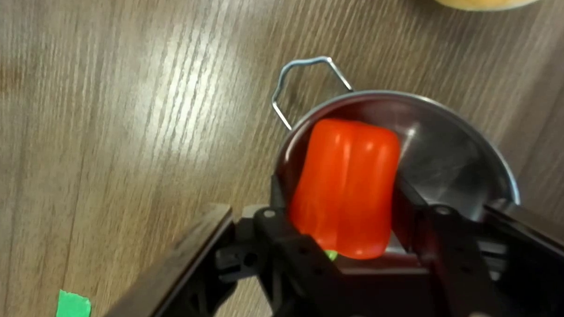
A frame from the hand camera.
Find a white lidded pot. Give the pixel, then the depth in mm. not visible
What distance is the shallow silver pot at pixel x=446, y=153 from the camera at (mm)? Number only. 168
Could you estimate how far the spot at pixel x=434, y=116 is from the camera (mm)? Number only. 162
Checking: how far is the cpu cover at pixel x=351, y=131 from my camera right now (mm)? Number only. not in view
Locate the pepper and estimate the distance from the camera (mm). x=346, y=186, 143 millimeters
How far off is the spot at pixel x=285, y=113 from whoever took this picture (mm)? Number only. 186
